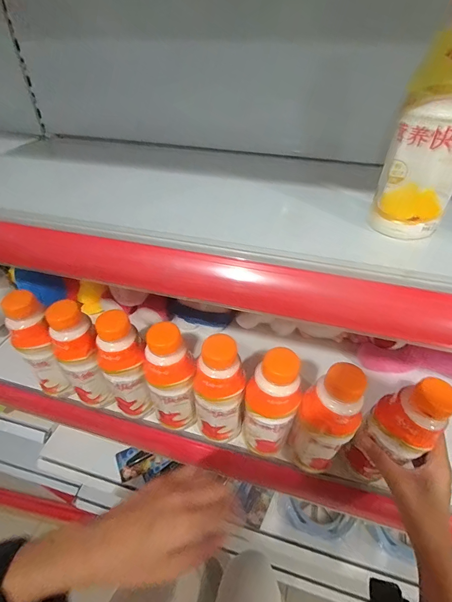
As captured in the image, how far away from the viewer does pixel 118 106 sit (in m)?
0.73

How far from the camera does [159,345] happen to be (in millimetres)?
375

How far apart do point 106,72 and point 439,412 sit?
0.84 metres

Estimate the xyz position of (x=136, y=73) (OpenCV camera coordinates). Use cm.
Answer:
(-20.2, -51.4, 72.0)

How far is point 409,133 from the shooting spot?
273 millimetres

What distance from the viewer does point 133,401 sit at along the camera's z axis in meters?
0.46

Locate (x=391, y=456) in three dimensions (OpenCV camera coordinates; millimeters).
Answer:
(191, 179, 367)

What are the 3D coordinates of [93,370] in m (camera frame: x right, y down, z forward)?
(-0.188, 0.098, 0.451)

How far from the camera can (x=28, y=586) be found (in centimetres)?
24.8

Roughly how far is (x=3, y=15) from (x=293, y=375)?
0.70 metres

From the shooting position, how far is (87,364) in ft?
1.45

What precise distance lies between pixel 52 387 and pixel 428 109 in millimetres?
587

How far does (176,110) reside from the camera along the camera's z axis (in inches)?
32.30

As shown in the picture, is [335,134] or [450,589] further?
[335,134]

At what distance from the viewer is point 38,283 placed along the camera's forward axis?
0.60 metres

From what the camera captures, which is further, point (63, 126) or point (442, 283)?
point (63, 126)

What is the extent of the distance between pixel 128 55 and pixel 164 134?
0.18 metres

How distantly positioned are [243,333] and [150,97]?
0.61 m

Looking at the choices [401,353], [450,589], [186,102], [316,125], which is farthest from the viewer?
[316,125]

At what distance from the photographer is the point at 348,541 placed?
26.07 inches

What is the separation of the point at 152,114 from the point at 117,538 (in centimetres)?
85.1

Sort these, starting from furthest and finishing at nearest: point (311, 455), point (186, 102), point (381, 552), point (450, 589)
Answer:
point (186, 102) → point (381, 552) → point (311, 455) → point (450, 589)
